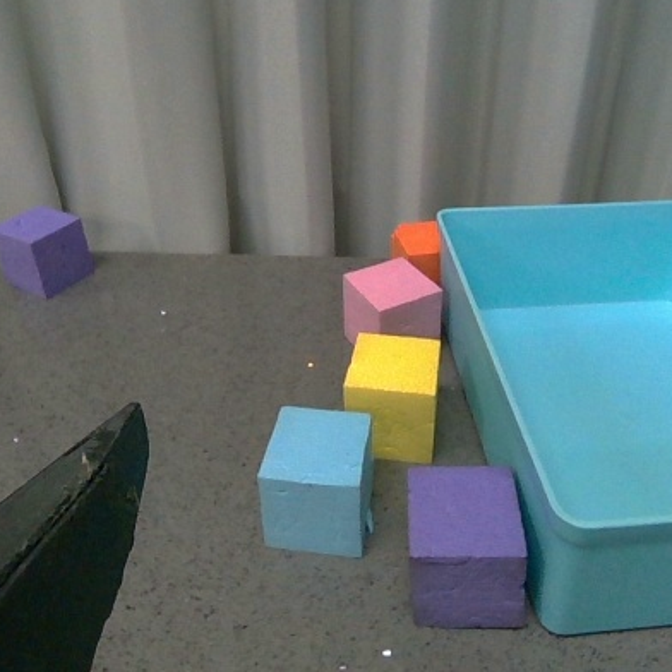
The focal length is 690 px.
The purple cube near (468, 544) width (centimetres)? 6 cm
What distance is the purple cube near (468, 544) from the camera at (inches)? 13 in
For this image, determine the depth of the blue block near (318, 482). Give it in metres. 0.38 m
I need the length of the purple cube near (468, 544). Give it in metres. 0.08 m
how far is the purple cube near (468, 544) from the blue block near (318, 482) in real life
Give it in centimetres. 9 cm
